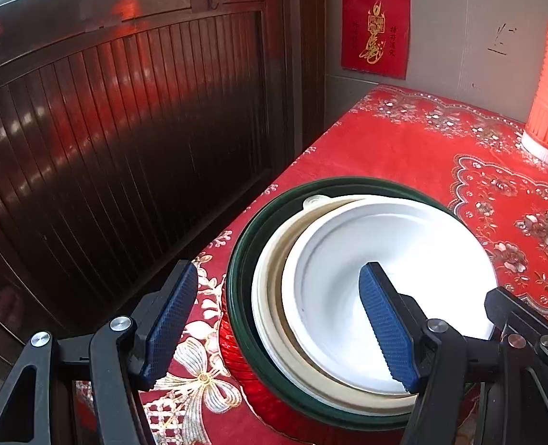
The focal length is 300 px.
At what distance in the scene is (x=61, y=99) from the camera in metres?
0.272

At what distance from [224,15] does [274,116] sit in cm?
29.7

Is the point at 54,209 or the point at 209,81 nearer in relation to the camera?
the point at 54,209

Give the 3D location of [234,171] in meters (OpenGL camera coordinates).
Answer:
(-0.088, 0.113, -0.649)

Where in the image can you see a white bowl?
(386, 256)

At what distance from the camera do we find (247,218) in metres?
0.314

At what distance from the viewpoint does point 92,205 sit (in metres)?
0.372

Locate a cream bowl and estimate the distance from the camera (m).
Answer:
[269, 298], 0.153 m

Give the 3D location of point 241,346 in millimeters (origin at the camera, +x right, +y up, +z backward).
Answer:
(-16, -61, -135)

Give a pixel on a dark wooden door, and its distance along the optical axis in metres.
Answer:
(99, 111), 0.328 metres

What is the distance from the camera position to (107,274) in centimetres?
43.0

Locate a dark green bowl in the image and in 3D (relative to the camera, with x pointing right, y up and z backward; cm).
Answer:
(243, 256), at (-1.8, -2.0, -17.1)

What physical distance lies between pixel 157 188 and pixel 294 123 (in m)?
0.454

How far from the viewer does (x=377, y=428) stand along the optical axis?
0.107 metres

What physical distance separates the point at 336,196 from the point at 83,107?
1.095 feet

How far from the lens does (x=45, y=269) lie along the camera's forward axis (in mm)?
323

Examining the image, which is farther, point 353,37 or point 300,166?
point 353,37

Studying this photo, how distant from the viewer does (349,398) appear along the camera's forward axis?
11.5 centimetres

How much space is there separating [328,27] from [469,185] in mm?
579

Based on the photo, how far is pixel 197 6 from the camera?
37.1 cm

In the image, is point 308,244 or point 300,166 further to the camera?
point 300,166
